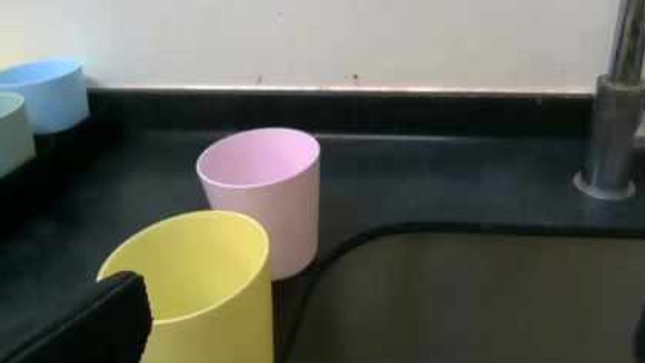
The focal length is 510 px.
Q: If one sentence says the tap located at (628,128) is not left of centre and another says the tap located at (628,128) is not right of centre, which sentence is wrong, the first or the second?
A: The second
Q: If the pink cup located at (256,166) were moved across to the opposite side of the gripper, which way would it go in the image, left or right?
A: Right
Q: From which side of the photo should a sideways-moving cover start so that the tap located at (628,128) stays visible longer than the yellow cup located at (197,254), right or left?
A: Left
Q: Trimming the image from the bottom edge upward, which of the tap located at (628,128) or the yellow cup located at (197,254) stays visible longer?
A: The tap
